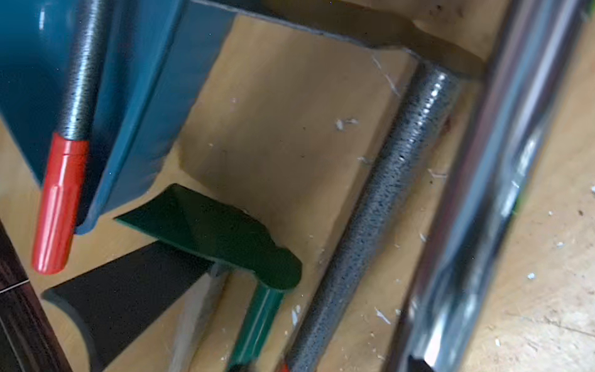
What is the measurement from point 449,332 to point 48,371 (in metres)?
0.848

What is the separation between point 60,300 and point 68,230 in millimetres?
88

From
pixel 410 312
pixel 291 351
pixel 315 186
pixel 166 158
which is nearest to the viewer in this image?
pixel 410 312

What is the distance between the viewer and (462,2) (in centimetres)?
18.5

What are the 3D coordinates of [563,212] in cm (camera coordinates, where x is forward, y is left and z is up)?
(18.6, -12.0, -1.1)

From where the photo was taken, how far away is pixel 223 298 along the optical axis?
0.381 m

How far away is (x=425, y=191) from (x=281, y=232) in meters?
0.119

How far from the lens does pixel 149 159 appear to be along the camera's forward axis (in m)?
0.334

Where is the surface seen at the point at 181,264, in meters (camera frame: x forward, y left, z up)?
(0.302, 0.078, -0.049)

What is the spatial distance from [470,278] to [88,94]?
28.6cm

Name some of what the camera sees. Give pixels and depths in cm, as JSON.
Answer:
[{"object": "green-handled hoe", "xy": [223, 234], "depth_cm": 30.6}, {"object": "wooden-handled hoe", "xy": [126, 300], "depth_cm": 27.6}]

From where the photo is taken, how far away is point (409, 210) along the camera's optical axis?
0.235m

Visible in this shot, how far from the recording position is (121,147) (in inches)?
10.95

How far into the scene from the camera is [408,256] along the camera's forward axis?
0.804 feet

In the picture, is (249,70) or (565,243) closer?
(565,243)

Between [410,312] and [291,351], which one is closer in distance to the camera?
[410,312]

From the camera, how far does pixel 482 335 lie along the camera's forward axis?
23.0 cm

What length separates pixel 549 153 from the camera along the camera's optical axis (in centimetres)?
18.2
